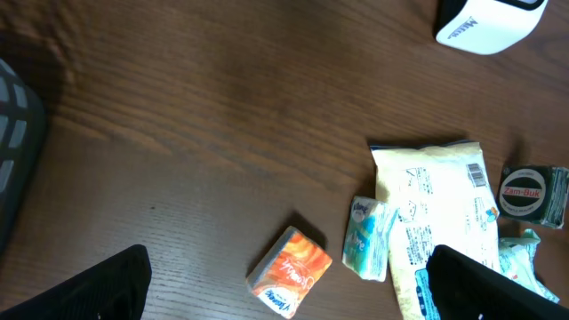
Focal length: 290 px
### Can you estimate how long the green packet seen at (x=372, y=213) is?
7.4 centimetres

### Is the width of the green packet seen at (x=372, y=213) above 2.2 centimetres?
yep

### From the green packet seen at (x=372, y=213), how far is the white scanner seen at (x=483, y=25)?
23.2 centimetres

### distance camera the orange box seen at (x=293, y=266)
27.5 centimetres

